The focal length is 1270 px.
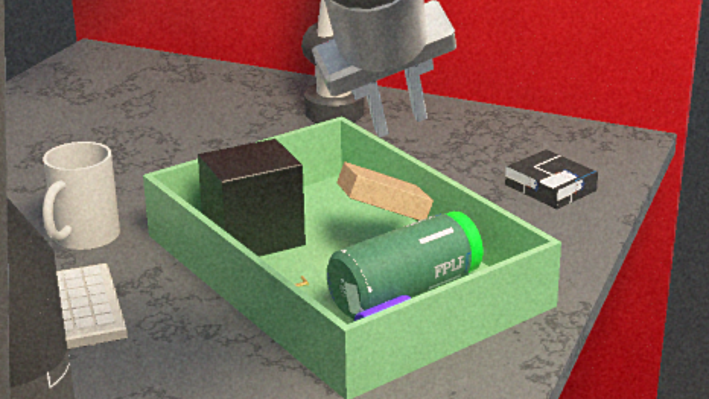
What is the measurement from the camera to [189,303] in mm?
1304

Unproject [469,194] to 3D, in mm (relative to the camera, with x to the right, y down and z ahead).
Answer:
(122, -6, 1344)

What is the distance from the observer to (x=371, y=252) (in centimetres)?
124.2

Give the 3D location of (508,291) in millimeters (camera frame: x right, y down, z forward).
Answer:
(150, 90, 1231)

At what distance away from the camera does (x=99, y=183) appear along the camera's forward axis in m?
1.381

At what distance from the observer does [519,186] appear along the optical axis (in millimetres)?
1505

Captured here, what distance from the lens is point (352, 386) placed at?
1.150 meters

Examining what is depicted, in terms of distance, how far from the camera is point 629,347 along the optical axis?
5.984ft

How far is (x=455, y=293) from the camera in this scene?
3.890ft

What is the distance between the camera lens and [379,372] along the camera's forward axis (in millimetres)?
1165

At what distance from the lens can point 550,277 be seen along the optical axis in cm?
126.1

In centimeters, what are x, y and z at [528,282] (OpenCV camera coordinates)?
(17.1, 8.2, 124.4)
